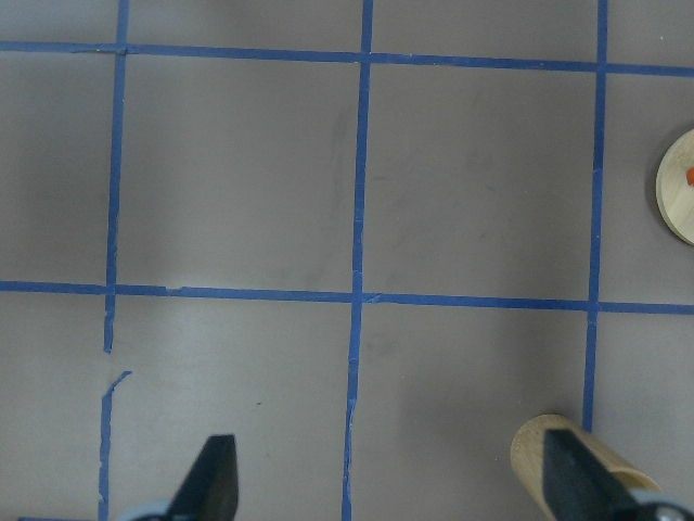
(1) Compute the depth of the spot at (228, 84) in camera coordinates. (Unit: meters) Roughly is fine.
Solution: 0.49 m.
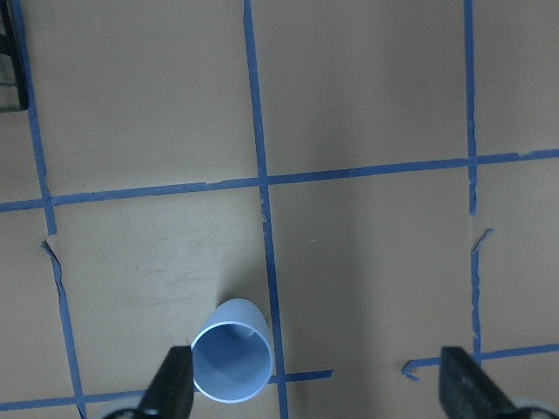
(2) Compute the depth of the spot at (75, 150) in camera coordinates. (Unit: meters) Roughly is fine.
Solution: 0.44 m.
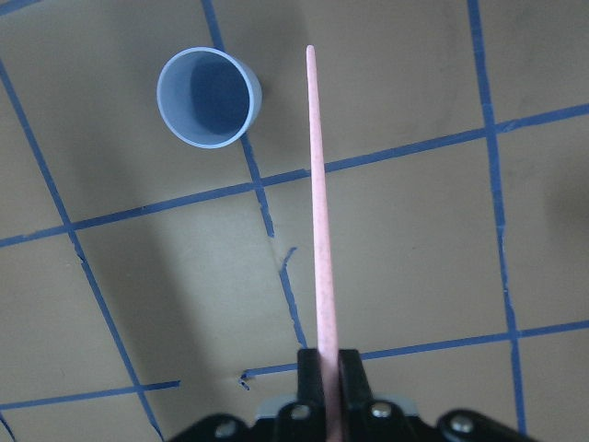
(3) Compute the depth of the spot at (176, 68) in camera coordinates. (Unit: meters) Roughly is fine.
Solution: 0.35 m.
